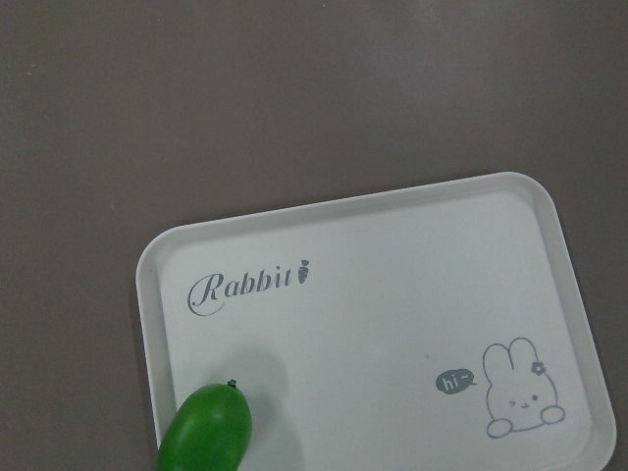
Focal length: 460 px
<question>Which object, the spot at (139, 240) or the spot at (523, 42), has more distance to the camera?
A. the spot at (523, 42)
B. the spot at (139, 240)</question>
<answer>A</answer>
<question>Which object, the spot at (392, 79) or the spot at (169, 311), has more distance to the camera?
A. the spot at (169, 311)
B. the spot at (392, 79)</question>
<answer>B</answer>
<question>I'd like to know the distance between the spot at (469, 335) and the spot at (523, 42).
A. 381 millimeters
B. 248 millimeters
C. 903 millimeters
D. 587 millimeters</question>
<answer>B</answer>
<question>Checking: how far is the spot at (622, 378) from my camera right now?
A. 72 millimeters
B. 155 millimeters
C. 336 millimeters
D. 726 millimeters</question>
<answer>C</answer>
